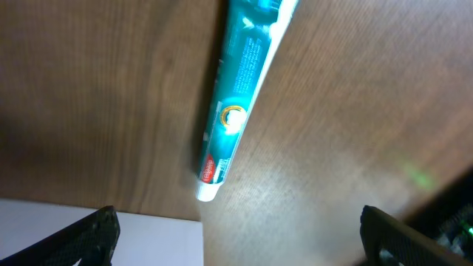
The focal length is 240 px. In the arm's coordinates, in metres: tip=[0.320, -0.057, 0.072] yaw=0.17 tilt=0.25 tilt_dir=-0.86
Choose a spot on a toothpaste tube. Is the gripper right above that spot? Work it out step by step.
Toothpaste tube: pixel (238, 103)
Going straight down, the gripper lands at: (220, 127)
Offset right in the image ~ 0.011 m
Offset up in the image ~ 0.014 m
Image right, in the arm's axes = (cos(yaw), sin(yaw)) = (cos(0.17), sin(0.17)) = (0.986, 0.169)
Image up, in the arm's axes = (-sin(yaw), cos(yaw)) = (-0.169, 0.986)
Move = offset right * image right + offset up * image up = 0.011 * (0.986, 0.169) + 0.014 * (-0.169, 0.986) = (0.008, 0.016) m
Goal = tip + move = (0.320, -0.057) + (0.008, 0.016) = (0.328, -0.041) m
Length of the move = sqrt(0.008**2 + 0.016**2) = 0.018 m
Lined up (within 0.02 m)? 0.018 < 0.02, so yes
